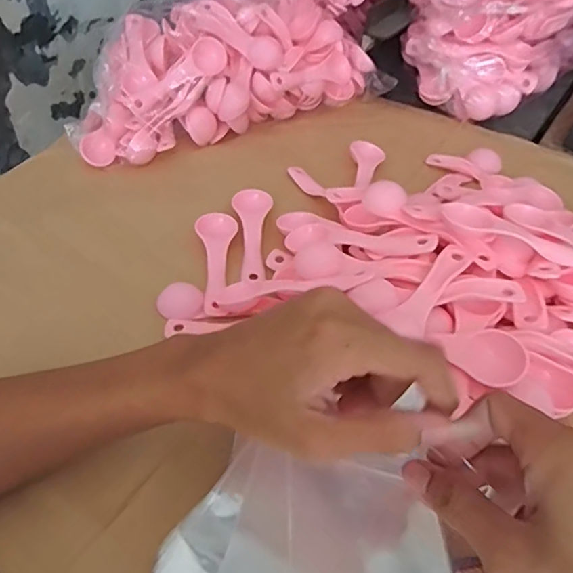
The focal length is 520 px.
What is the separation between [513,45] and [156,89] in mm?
385

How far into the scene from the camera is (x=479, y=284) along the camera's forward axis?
368 millimetres

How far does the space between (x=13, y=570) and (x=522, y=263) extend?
377 millimetres

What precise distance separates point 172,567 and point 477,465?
0.491 feet

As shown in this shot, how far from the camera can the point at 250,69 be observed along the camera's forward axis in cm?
54.8

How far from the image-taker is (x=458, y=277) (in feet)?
1.21

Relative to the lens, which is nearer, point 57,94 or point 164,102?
point 164,102

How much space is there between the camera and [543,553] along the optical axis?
20.1 cm

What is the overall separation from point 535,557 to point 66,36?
1.14 metres

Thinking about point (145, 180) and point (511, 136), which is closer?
point (145, 180)

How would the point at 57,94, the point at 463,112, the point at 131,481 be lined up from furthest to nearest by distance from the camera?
1. the point at 57,94
2. the point at 463,112
3. the point at 131,481

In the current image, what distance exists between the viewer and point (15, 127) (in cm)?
99.7

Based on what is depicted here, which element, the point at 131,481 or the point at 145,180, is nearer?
the point at 131,481

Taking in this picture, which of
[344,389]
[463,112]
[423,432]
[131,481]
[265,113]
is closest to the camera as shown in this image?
[423,432]

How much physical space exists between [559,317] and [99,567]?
33.5cm

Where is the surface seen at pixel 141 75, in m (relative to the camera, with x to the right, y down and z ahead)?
(-0.148, -0.215, 0.516)

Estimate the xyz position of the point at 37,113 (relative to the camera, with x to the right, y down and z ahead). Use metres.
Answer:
(-0.518, -0.361, 1.029)

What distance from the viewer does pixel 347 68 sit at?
0.60 m

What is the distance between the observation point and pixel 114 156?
522 millimetres

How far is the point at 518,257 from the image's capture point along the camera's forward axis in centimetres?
40.0

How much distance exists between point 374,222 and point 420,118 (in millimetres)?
254

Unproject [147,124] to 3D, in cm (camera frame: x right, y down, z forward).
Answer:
(-14.0, -16.2, 50.8)

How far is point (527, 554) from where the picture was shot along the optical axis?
0.669 ft
